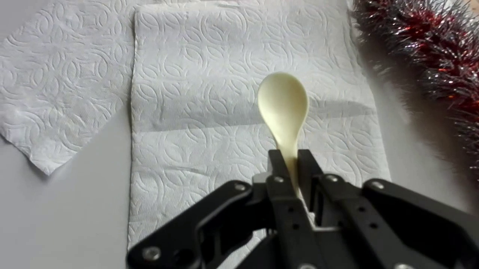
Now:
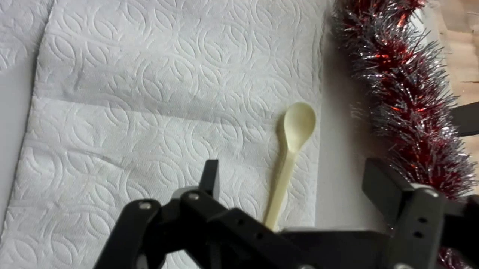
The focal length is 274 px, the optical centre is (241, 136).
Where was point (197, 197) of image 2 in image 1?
on the gripper
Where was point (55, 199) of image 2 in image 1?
[162, 210]
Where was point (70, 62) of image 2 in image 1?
[153, 100]
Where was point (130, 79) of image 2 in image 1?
[199, 102]
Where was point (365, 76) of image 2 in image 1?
[401, 49]
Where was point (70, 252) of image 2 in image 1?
hidden
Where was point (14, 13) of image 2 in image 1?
[108, 76]
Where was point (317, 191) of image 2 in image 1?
[388, 163]
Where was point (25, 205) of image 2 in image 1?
[141, 218]
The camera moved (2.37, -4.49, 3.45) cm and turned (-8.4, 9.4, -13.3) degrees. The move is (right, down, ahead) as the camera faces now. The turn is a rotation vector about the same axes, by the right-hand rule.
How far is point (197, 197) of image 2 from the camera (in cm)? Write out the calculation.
Same point in image 1: it moves with the camera, so can't triangulate
Depth by eye ≈ 11.5 cm
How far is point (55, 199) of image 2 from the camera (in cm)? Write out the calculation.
Same point in image 1: (162, 210)
Lens distortion: small
With the camera's turn undone = (162, 210) rotated by (8.4, -9.4, 13.3) degrees = (102, 146)
Parallax in y = 146 - 199 = -53 px
Pixels from centre = 146 - 136 = 10 px
Depth = (focal length × move down - pixels from centre × move ahead) / parallax = (274 × (-4.49) - 10 × 3.45) / (-53) = (-1230.26 - 34.5) / (-53) = -1264.76 / (-53) = 23.9 cm
